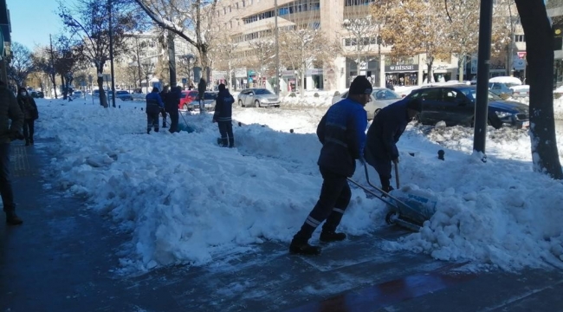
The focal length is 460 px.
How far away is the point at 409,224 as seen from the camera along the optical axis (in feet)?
17.3

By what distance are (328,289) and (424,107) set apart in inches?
502

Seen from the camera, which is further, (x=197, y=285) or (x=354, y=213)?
(x=354, y=213)

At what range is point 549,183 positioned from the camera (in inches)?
229

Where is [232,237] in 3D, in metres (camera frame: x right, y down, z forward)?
(-0.53, 0.89, 5.04)

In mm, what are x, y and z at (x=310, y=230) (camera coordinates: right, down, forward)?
(289, 746, 4594)

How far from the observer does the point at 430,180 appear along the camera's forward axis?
7.91 m

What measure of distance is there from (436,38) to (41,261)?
39.3 metres

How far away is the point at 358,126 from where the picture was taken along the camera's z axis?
4379 millimetres

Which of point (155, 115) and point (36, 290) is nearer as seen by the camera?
point (36, 290)

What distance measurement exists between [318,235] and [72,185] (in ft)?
16.1

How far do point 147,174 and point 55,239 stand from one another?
2205mm

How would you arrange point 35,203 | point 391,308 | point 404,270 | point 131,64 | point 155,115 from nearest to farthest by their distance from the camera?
1. point 391,308
2. point 404,270
3. point 35,203
4. point 155,115
5. point 131,64

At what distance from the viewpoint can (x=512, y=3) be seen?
38.4 meters

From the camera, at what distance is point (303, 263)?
175 inches

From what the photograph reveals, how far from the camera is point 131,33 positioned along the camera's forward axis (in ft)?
99.3

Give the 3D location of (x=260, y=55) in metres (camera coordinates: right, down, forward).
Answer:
(-2.73, -12.97, 59.28)

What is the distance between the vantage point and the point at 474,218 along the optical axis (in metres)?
4.61

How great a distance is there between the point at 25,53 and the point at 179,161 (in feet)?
258

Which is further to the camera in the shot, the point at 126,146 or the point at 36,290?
the point at 126,146

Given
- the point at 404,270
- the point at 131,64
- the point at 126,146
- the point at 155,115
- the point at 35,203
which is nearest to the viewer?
the point at 404,270

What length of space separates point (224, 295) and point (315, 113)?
2157 centimetres

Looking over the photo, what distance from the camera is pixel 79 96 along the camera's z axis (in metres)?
76.5
